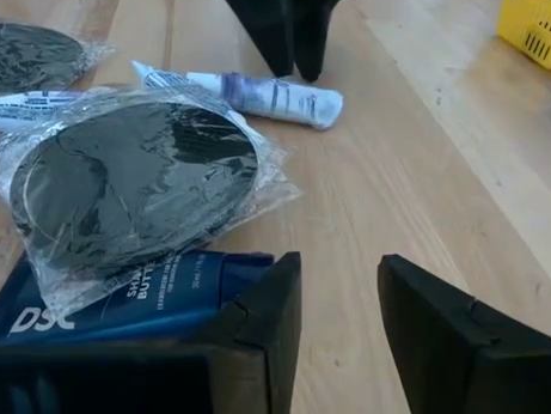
[request] Starting at the blue tube in the picture, would you move down or up to reach the wrapped disc?
[reply] up
[request] is the wrapped disc less than 7 centimetres across
[reply] no
